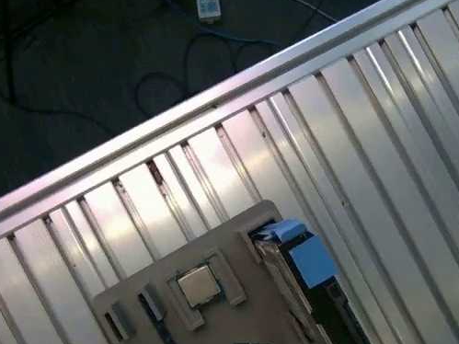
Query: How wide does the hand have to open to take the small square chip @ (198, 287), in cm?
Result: 3.3
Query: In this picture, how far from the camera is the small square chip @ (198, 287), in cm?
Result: 35.1
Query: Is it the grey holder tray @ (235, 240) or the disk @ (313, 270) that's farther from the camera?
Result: grey holder tray
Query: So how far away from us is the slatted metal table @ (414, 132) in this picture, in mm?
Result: 385
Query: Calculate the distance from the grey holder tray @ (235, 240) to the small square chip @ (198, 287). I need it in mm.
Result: 59
